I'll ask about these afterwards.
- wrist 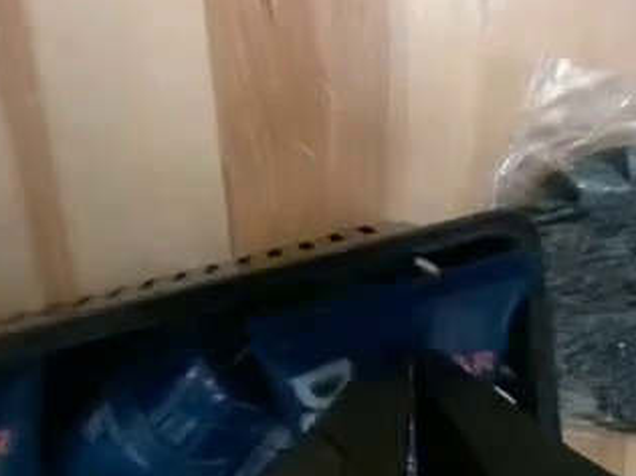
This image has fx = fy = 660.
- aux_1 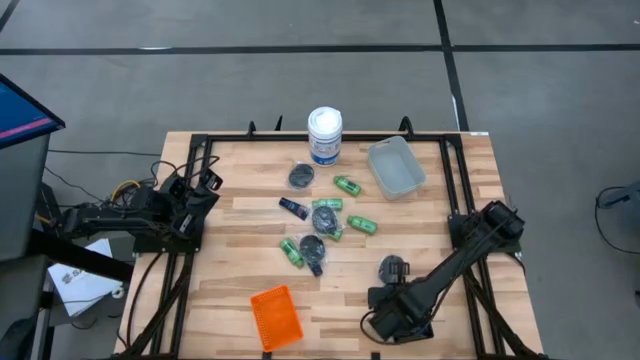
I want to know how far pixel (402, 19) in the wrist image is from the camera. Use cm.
It's about 14.3 centimeters away.
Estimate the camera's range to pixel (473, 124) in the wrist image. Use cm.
The camera is 15.2 centimeters from pixel (473, 124) in the wrist image.
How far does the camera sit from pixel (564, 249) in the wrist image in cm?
16.0 centimeters.
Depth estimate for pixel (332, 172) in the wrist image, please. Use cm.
15.1 centimeters.
